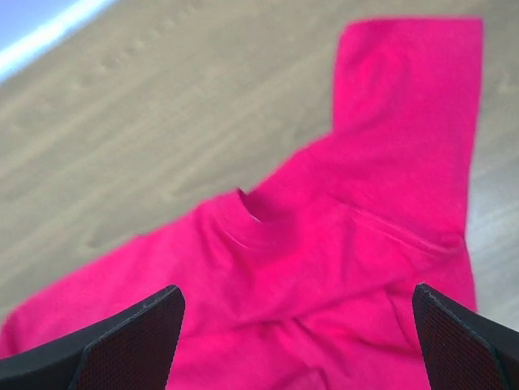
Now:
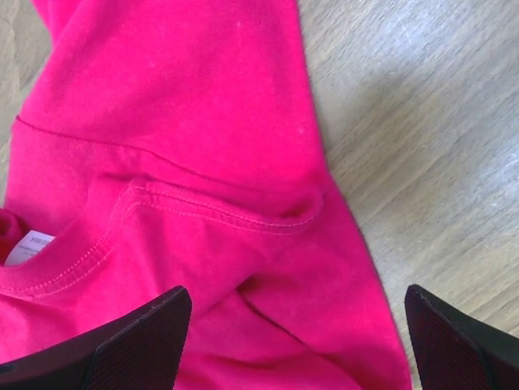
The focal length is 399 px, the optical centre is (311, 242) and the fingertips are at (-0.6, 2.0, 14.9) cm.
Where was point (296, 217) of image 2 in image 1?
[446, 248]
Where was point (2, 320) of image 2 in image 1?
[214, 260]
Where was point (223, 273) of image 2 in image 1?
[382, 271]
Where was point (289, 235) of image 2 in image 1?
[436, 259]
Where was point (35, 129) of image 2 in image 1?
[311, 157]
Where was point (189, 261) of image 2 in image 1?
[362, 258]
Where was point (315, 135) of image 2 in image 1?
[466, 211]
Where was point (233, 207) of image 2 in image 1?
[408, 230]
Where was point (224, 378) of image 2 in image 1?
[349, 349]
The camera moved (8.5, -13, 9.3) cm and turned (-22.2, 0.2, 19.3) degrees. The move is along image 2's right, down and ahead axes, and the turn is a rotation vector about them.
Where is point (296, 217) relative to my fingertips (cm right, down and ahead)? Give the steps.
In image 1: (446, 248)
Lens distortion: small
With the camera's turn undone = (446, 248) rotated by (22.2, -0.2, -19.3) degrees = (424, 38)
Shift in y = 38 - 217 = -179 px
Pixels from centre = 38 - 242 = -204 px
Depth = (focal length * move down - pixels from centre * move ahead) / shift = (399 * (-13) - (-204) * 9.3) / (-179) = (-5187 - (-1897.2)) / (-179) = -3289.8 / (-179) = 18.4 cm
Right of the camera = (x - centre x) * depth / focal length = (296 - 311) * 18.4 / 399 = -0.7 cm
Down from the camera = (y - centre y) * depth / focal length = (217 - 242) * 18.4 / 399 = -1.2 cm
Offset = (right, down, depth) - fingertips = (-0.7, -1.2, 18.4) - (-0.6, 2.0, 14.9) = (-0.1, -3.2, 3.5) cm
Between the fingers? no
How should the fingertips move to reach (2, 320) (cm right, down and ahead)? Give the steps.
In image 1: (214, 260)
Lens distortion: small
With the camera's turn undone = (214, 260) rotated by (22.2, -0.2, -19.3) degrees = (193, 137)
Shift in x = 193 - 2 = 191 px
Pixels from centre = 193 - 311 = -118 px
Depth = (focal length * move right - pixels from centre * move ahead) / shift = (399 * 8.5 - (-118) * 9.3) / 191 = (3391.5 - (-1097.4)) / 191 = 4488.9 / 191 = 23.5 cm
Right of the camera ≈ -18.5 cm
Down from the camera ≈ 4.7 cm
Offset = (right, down, depth) - fingertips = (-18.5, 4.7, 23.5) - (-0.6, 2.0, 14.9) = (-17.9, 2.7, 8.6) cm
Between the fingers? no
